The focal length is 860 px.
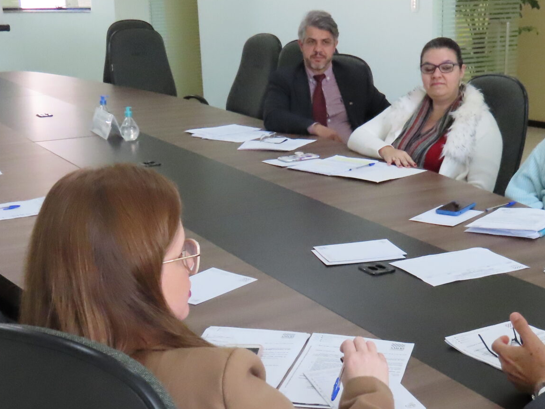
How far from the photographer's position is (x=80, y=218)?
41.6 inches

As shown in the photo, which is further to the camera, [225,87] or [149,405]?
[225,87]

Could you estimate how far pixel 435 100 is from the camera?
11.3 feet

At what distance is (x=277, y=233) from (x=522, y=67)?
588 centimetres

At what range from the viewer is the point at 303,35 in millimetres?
4331

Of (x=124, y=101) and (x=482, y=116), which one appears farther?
(x=124, y=101)

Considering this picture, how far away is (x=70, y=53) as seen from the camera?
9.32 meters

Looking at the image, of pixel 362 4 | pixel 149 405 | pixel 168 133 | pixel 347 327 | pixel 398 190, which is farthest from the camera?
pixel 362 4

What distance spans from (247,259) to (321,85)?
2386 mm

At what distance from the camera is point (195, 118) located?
4.48 m

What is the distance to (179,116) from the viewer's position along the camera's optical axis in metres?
4.55

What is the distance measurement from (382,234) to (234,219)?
47 centimetres

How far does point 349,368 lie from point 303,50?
3.22m

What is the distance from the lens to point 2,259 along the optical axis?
2.29 metres

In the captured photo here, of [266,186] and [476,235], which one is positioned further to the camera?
[266,186]

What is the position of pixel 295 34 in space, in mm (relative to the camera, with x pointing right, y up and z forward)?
(202, 1398, 7234)

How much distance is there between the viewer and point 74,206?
1064mm

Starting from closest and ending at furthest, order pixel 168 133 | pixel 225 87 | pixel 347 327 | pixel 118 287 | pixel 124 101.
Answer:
pixel 118 287
pixel 347 327
pixel 168 133
pixel 124 101
pixel 225 87

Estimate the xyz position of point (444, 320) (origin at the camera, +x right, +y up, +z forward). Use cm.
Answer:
(35, -24, 172)

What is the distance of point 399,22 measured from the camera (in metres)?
6.16

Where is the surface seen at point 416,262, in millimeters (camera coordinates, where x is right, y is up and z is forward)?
(352, -142, 2065)

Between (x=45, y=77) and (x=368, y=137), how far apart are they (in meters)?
3.66

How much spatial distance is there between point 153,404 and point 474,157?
2665mm
